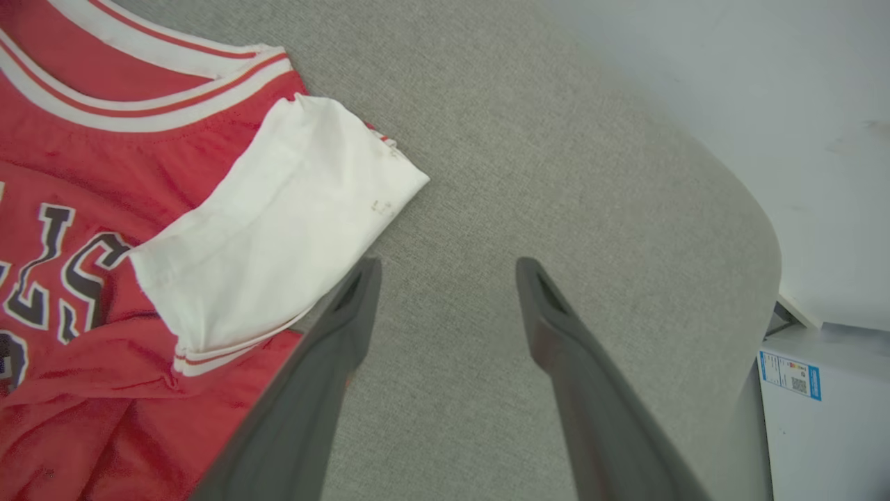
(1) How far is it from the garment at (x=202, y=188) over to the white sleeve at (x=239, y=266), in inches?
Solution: ~2.1 inches
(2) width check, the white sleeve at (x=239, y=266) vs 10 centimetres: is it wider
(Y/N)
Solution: N
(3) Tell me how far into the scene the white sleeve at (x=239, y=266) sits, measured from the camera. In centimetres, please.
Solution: Approximately 16.6 centimetres.
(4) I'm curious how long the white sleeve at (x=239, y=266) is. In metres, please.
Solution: Estimated 0.136 metres.
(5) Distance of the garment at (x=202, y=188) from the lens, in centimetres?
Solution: 18.0 centimetres, roughly.
